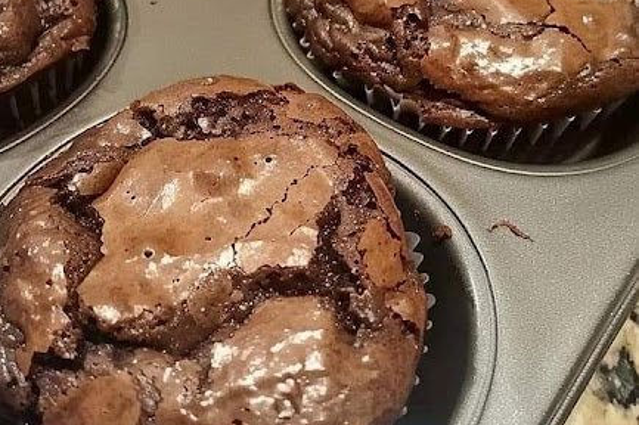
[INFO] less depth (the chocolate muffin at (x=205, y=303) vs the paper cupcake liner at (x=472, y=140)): the chocolate muffin
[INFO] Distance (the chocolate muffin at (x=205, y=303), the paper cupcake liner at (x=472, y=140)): 6.6 cm
